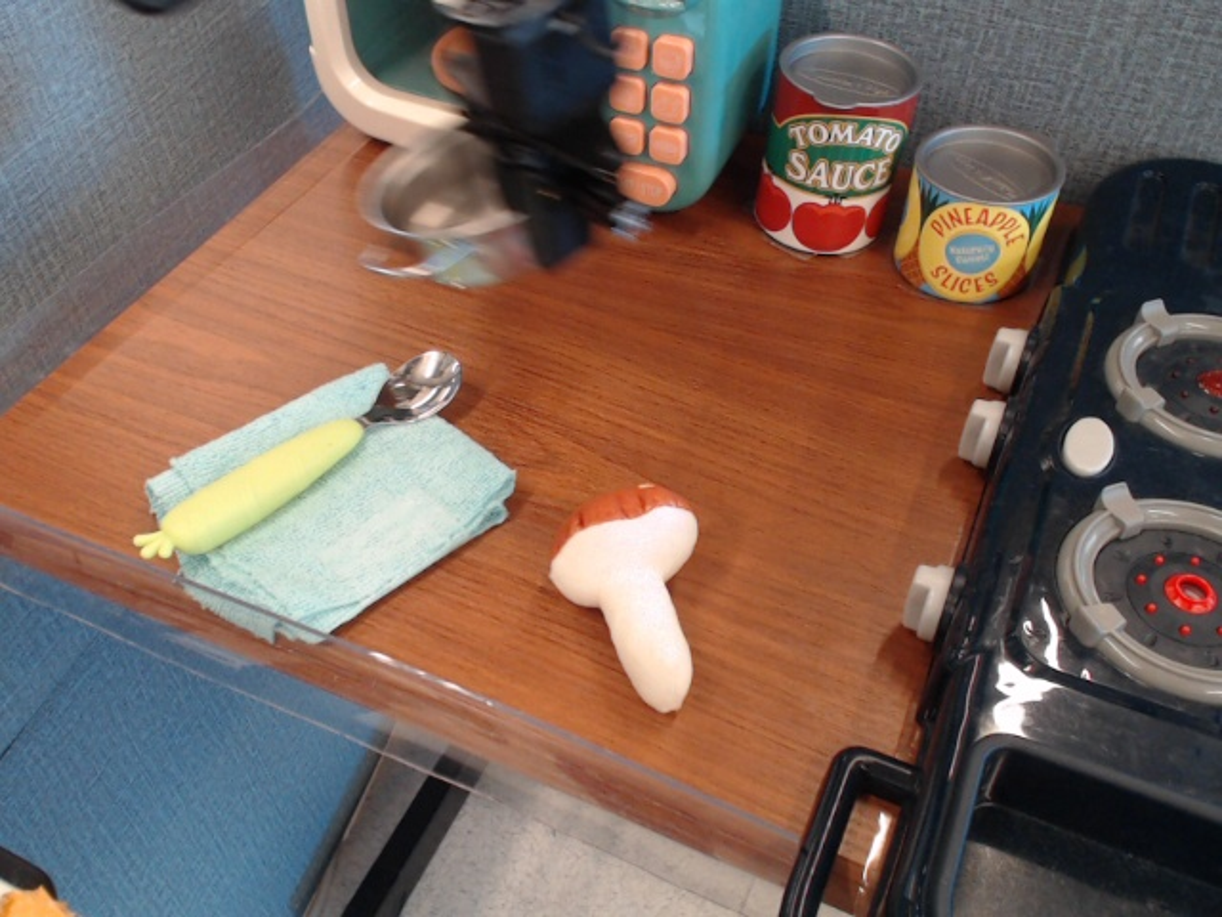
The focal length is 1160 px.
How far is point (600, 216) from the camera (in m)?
0.418
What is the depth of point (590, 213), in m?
0.423
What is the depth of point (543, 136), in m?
0.414
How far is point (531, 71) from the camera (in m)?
0.395
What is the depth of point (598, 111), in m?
0.420
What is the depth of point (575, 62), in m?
0.405
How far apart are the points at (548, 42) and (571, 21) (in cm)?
1.1
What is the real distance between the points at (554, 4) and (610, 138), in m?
0.049
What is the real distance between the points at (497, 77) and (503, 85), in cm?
0.3
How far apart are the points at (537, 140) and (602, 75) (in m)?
0.034
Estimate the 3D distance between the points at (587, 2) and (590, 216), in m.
0.073
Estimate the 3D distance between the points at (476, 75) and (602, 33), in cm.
6.1
